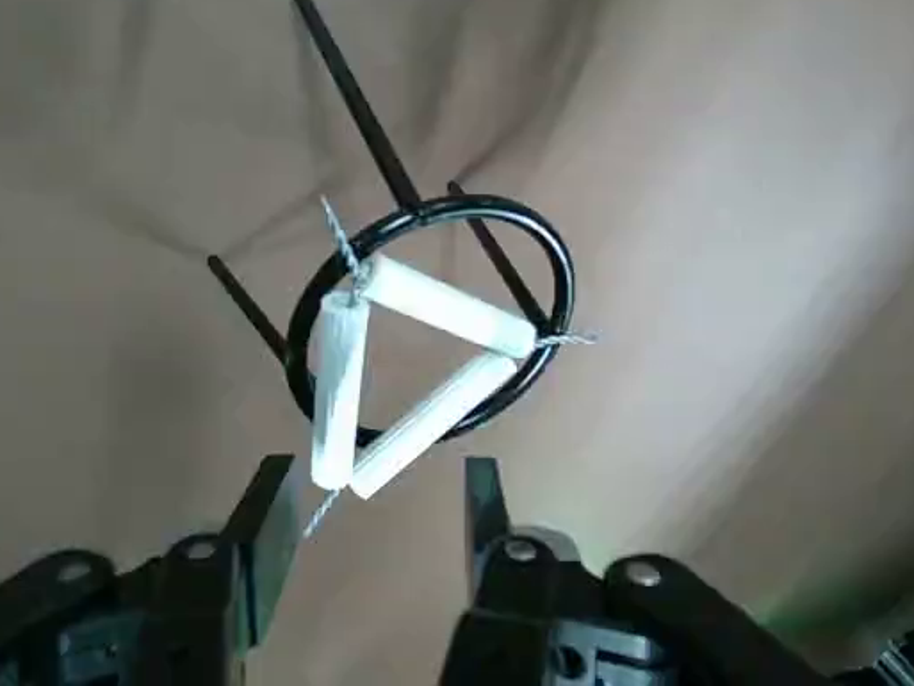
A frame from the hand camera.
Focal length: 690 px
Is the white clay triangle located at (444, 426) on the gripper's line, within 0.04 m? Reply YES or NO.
YES

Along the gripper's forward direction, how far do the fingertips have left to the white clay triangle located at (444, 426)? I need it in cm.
3.0 cm forward.

